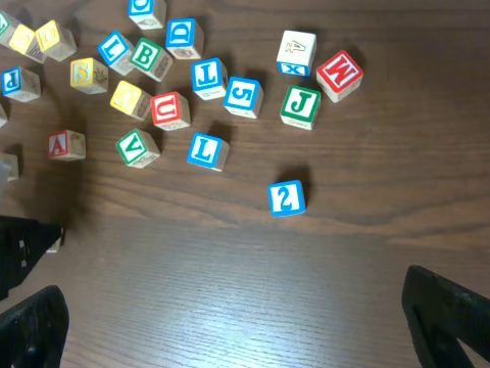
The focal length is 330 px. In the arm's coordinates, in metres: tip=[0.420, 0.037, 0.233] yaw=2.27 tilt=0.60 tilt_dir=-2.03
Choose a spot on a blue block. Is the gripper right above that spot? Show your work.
Blue block: at (284, 192)
Spot straight below the gripper: (289, 246)
Gap right in the picture ≈ -0.001 m
Gap up in the picture ≈ 0.050 m
Picture right, in the arm's axes = (cos(yaw), sin(yaw)) = (cos(2.27), sin(2.27)) = (-0.644, 0.765)
Picture up, in the arm's axes = (-sin(yaw), cos(yaw)) = (-0.765, -0.644)
Move = gap right × picture right + gap up × picture up = -0.001 × (-0.644, 0.765) + 0.050 × (-0.765, -0.644) = (-0.038, -0.033) m
New position = tip + move = (0.420, 0.037) + (-0.038, -0.033) = (0.382, 0.004) m
Distance to move = √((-0.038)² + (-0.033)²) = 0.050 m
Lined up (within 0.02 m)? 0.050 ≥ 0.02, so no
